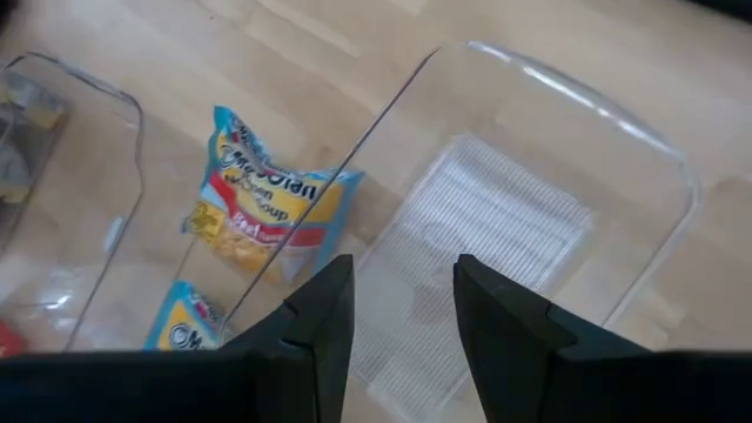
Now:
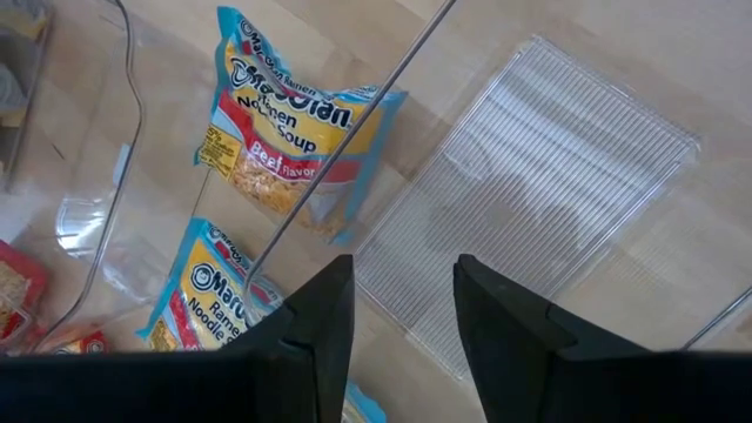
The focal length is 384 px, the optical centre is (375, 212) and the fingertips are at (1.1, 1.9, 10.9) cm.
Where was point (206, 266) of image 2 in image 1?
[183, 325]
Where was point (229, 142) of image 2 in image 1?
[214, 213]
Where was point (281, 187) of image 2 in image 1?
[257, 251]
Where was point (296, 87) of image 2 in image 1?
[273, 168]
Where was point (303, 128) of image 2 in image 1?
[278, 201]
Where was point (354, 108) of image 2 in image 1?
[320, 185]
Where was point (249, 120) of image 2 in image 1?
[233, 194]
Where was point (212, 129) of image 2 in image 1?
[200, 202]
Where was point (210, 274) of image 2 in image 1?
[187, 333]
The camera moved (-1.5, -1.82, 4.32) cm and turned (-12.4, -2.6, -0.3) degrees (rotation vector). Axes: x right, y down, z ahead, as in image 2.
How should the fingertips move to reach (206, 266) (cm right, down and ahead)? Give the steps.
Match in image 1: (183, 325)
Lens distortion: small
Without the rotation = (183, 325) rotated by (12.4, 2.6, 0.3) degrees = (211, 237)
Parallax in y = 237 − 266 = -29 px
Pixels from centre = 237 − 212 = 25 px
Depth = (focal length × move down − pixels from centre × move ahead) ÷ parallax = (384 × (-1.82) − 25 × 4.32) ÷ (-29) = (-698.88 − 108) ÷ (-29) = -806.88 ÷ (-29) = 27.8 cm
Right of the camera = (x − centre x) × depth ÷ focal length = (206 − 375) × 27.8 ÷ 384 = -12.2 cm
Down from the camera = (y − centre y) × depth ÷ focal length = (266 − 212) × 27.8 ÷ 384 = 3.9 cm
Offset = (right, down, depth) − fingertips = (-12.2, 3.9, 27.8) − (1.1, 1.9, 10.9) = (-13.3, 2.0, 16.9) cm
Would closing now pinch that exact spot? no
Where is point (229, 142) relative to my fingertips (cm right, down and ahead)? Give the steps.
Match in image 1: (214, 213)
Lens distortion: small
Without the rotation = (214, 213) rotated by (12.4, 2.6, 0.3) degrees = (231, 129)
Parallax in y = 129 − 142 = -13 px
Pixels from centre = 129 − 212 = -83 px
Depth = (focal length × move down − pixels from centre × move ahead) ÷ parallax = (384 × (-1.82) − (-83) × 4.32) ÷ (-13) = (-698.88 − (-358.56)) ÷ (-13) = -340.32 ÷ (-13) = 26.2 cm
Right of the camera = (x − centre x) × depth ÷ focal length = (229 − 375) × 26.2 ÷ 384 = -10.0 cm
Down from the camera = (y − centre y) × depth ÷ focal length = (142 − 212) × 26.2 ÷ 384 = -4.8 cm
Offset = (right, down, depth) − fingertips = (-10.0, -4.8, 26.2) − (1.1, 1.9, 10.9) = (-11.1, -6.7, 15.3) cm
Would closing now pinch that exact spot? no
